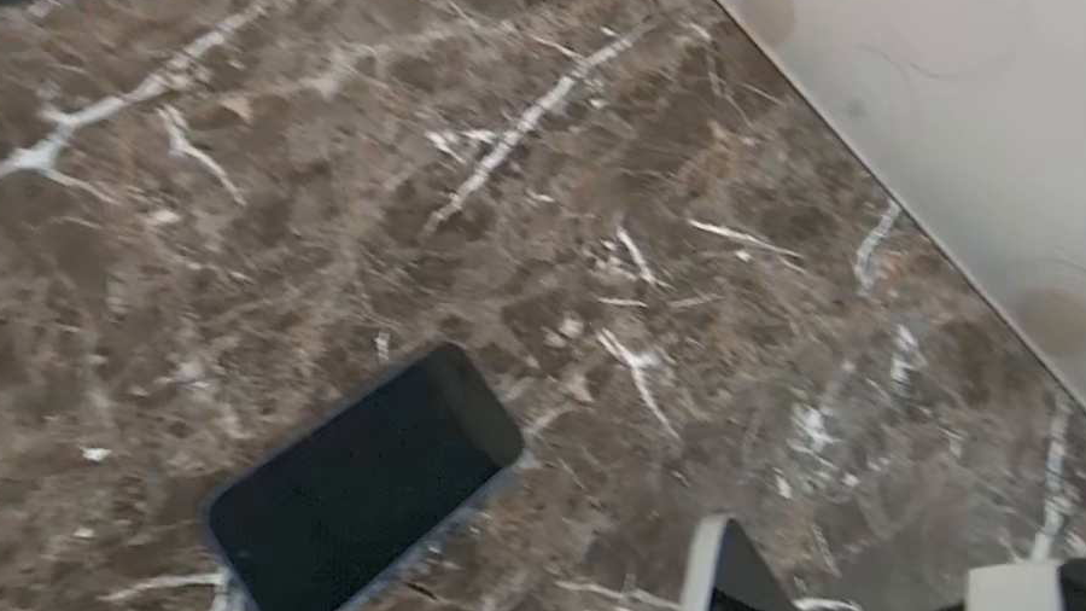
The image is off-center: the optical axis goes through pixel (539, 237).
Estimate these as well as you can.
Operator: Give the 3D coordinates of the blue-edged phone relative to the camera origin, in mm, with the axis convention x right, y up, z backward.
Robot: [-85, -108, -370]
